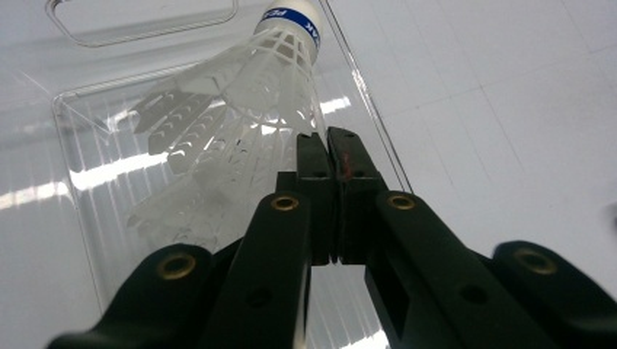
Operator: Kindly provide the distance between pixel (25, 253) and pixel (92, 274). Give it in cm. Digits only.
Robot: 3.6
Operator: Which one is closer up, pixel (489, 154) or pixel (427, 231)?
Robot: pixel (427, 231)
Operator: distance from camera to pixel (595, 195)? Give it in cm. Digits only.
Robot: 24.3
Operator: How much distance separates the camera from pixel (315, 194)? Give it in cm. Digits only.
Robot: 8.6
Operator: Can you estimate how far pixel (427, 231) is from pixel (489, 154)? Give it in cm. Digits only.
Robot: 20.2
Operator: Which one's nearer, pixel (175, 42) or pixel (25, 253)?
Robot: pixel (25, 253)
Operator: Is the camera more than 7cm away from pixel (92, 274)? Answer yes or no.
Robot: Yes
